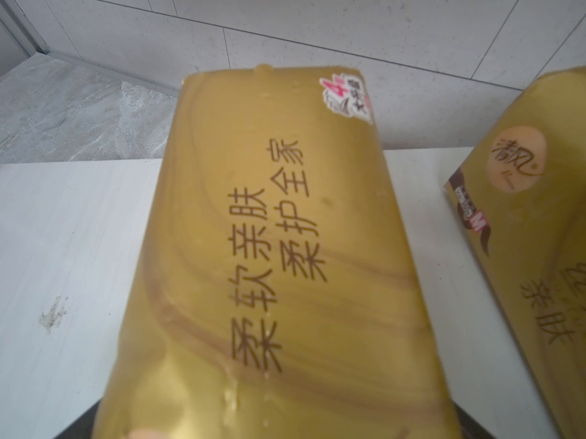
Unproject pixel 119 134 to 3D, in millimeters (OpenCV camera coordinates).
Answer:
(-217, -99, 295)

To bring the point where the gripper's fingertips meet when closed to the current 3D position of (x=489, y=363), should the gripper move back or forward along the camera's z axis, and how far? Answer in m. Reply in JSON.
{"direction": "forward", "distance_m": 0.024}

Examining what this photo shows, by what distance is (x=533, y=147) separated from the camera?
107 mm

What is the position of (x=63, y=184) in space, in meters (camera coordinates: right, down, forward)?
(-0.172, -0.025, 0.173)

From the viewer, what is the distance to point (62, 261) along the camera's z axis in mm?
143

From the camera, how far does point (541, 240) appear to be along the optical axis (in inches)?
4.13

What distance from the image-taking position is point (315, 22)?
23.1 cm

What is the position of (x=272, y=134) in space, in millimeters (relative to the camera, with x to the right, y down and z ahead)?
(-7, -25, 79)

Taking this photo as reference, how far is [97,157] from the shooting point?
27.6cm

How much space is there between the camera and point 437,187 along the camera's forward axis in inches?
6.52

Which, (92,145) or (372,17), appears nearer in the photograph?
(372,17)

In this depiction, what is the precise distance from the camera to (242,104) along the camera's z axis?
0.284 ft

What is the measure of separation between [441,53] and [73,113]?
429 millimetres

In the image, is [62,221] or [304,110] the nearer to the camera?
[304,110]

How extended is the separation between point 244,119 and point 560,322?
136 millimetres

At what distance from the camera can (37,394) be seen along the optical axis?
10.8 cm

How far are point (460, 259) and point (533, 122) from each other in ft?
0.22

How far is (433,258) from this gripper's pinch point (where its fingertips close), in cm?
10.3

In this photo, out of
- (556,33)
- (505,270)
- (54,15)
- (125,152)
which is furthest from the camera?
(54,15)

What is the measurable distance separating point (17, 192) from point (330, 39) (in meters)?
0.28

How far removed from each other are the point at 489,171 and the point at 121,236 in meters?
0.21

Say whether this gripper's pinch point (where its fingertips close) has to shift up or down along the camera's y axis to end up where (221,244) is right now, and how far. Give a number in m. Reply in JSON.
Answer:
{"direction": "up", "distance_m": 0.049}

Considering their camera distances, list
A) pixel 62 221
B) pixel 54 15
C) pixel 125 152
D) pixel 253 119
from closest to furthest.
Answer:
pixel 253 119, pixel 62 221, pixel 125 152, pixel 54 15

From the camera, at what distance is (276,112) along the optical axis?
8.5 cm

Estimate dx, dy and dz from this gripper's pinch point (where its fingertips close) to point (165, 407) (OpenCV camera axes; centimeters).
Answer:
(-1.7, -2.3, -5.0)

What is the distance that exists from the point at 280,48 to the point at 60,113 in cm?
31.0

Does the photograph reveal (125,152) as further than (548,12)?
Yes
